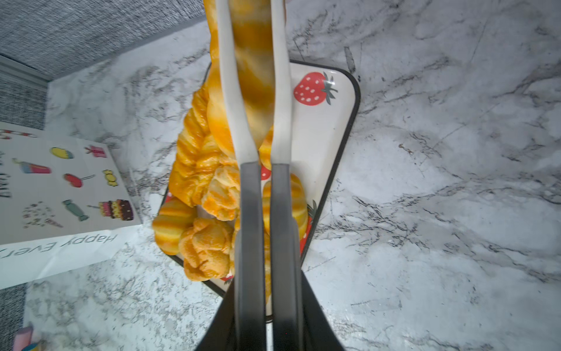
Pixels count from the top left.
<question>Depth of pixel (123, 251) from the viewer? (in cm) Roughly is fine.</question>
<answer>The depth is 40cm.</answer>
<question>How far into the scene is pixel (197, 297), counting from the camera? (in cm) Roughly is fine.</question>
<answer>Pixel (197, 297) sits about 33cm away.</answer>
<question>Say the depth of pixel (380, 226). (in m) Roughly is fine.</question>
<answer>Depth: 0.25m.</answer>
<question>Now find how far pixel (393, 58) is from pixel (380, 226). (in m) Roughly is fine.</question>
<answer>0.21m</answer>
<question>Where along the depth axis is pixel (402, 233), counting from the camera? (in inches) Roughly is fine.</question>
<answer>That's 10in.</answer>
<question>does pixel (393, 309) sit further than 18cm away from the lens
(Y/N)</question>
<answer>Y</answer>
